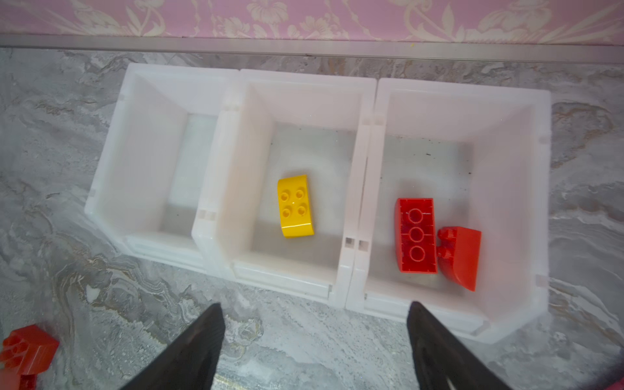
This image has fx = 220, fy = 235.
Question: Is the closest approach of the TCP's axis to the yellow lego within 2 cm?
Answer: Nope.

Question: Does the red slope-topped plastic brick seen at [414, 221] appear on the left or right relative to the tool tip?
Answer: right

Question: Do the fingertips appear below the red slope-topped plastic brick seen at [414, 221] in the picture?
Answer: Yep.

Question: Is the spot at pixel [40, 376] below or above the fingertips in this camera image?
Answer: Below.

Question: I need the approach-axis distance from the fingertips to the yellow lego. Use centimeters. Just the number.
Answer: 12.9

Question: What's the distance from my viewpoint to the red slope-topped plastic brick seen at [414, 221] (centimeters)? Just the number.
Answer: 21.0

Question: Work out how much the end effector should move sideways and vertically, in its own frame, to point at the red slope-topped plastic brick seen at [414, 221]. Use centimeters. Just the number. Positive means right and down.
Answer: [9.9, 3.2]

